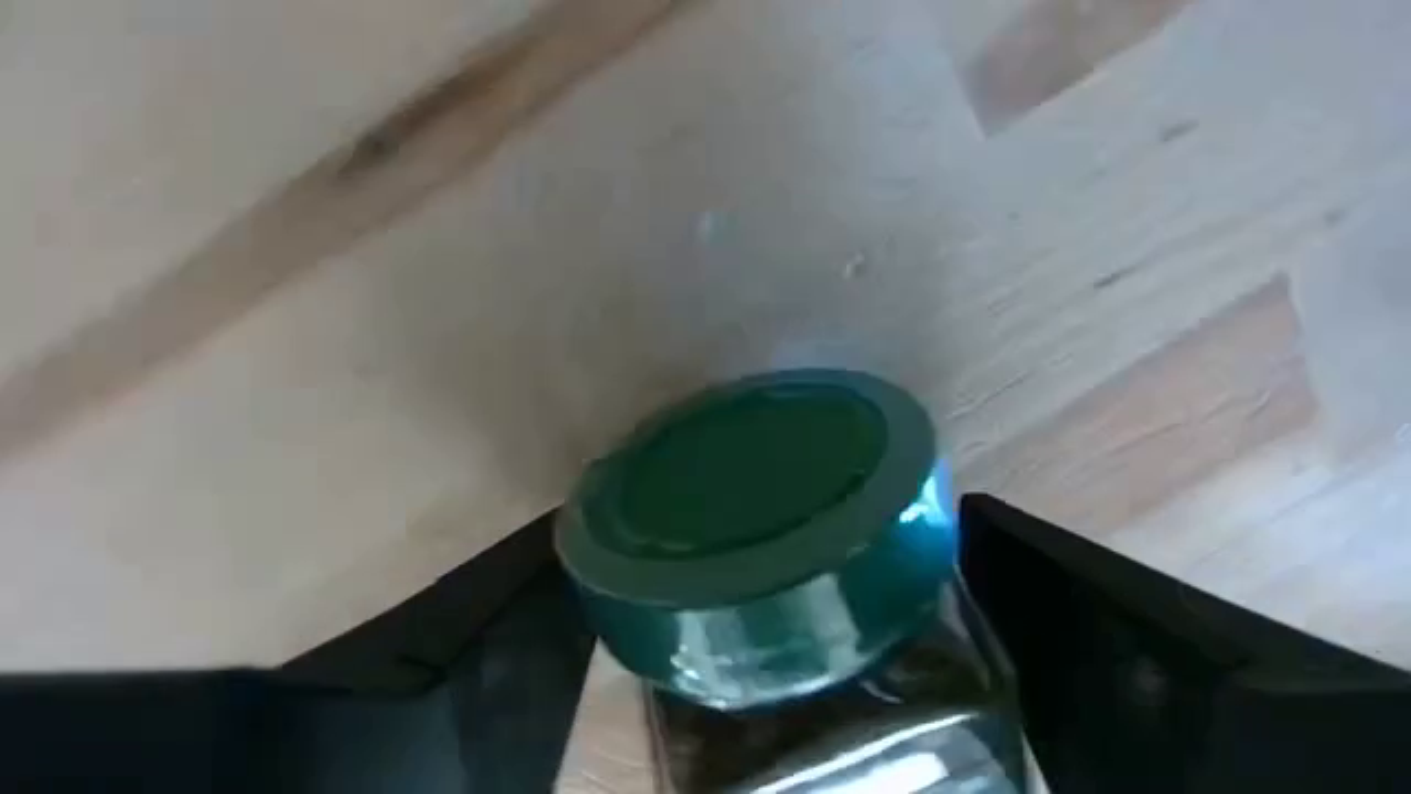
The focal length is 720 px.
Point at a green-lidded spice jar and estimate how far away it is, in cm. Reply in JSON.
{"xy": [757, 528], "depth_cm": 7.8}
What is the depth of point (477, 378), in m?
0.095
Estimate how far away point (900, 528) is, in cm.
7.4
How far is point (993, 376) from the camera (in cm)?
10.6
